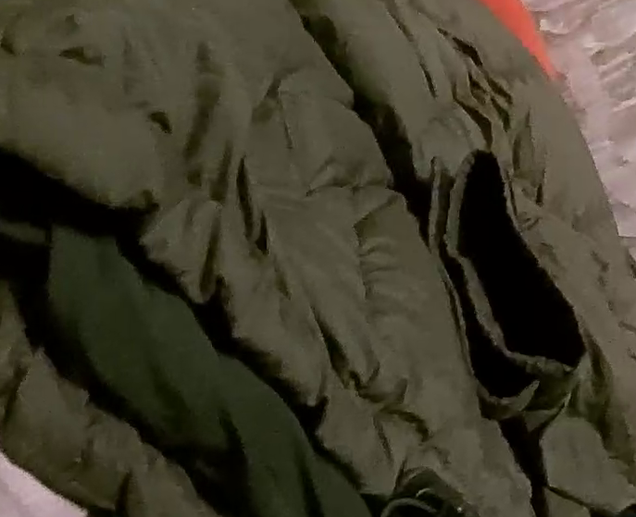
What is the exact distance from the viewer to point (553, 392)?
213 millimetres

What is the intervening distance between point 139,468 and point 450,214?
0.585 feet

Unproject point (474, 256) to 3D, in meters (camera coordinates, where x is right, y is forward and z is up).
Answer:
(0.066, 0.236, 0.002)

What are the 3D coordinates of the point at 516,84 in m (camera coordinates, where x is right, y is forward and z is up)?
(0.136, 0.375, 0.127)

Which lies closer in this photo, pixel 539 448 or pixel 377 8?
pixel 539 448

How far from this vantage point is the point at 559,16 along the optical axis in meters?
1.515

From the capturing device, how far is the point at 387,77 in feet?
0.862

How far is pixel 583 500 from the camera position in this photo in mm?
233

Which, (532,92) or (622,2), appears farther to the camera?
(622,2)

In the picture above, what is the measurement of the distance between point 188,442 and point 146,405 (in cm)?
1.1

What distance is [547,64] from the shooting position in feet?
5.060

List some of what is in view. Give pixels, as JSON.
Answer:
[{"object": "dark padded jacket", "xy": [282, 277]}]

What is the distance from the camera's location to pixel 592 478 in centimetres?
24.6

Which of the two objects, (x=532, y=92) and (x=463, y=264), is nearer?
(x=463, y=264)

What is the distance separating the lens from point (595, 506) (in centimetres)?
23.8

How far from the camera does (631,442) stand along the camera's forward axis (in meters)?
0.269

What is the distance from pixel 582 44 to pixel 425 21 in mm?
1508

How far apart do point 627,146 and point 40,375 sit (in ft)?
6.487
